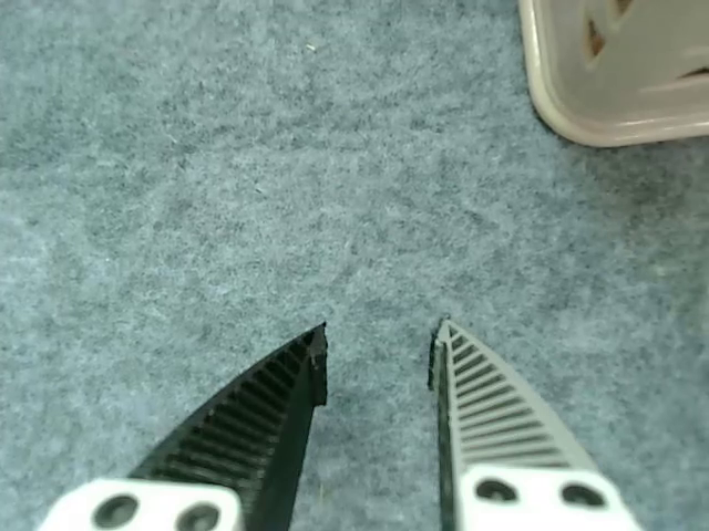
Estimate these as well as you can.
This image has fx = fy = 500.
Find which of the spot at pixel (219,302) and the spot at pixel (173,490) lies farther from the camera. Reply in plain English. Probably the spot at pixel (219,302).
What depth does the camera see the spot at pixel (602,43) at, in cm? Reply in plain English. Looks like 9.7 cm.
I'd like to know the distance between the spot at pixel (219,302) and the spot at pixel (602,43). Report lengths in cm. Reply in plain English. The distance is about 10.5 cm.
Check whether the distance from the camera to the spot at pixel (684,166) is below 20 cm. (Y/N) Y.
checking depth order, the spot at pixel (106,487) or the spot at pixel (104,267) nearer the camera? Reply in plain English. The spot at pixel (106,487), I think.
